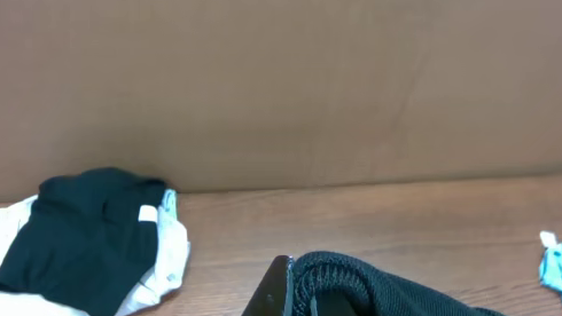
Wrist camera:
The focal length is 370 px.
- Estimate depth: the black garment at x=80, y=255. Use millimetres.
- around 551 millimetres
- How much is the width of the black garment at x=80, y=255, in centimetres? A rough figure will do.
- around 21 centimetres
